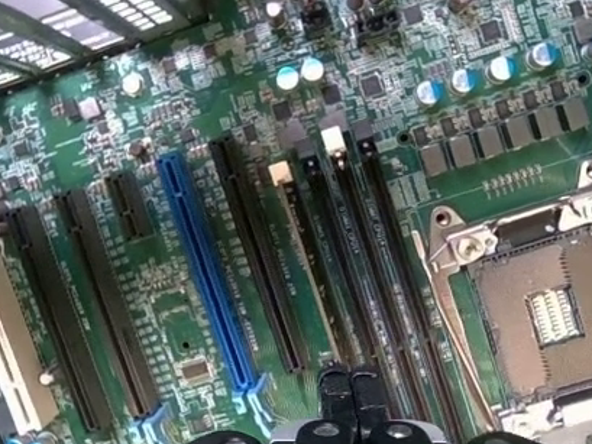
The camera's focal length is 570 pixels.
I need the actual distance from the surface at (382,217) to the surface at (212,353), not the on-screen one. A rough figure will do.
Close to 8 centimeters.
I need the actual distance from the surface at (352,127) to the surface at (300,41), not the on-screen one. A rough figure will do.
Close to 4 centimeters.
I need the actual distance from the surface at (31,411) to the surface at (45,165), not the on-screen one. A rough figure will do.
Close to 9 centimeters.
